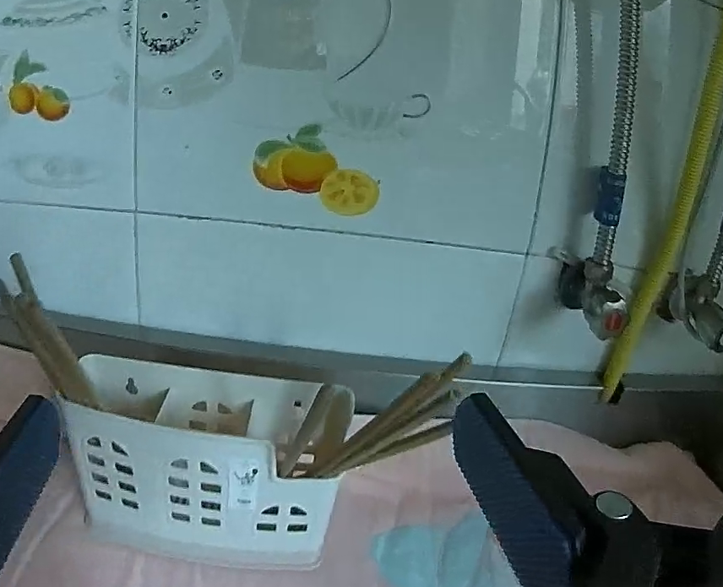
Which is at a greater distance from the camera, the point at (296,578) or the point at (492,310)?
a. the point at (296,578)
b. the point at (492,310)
b
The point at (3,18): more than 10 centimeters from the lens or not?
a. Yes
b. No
a
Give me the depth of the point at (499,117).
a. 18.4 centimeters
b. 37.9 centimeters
b
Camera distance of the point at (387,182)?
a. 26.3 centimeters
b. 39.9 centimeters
b
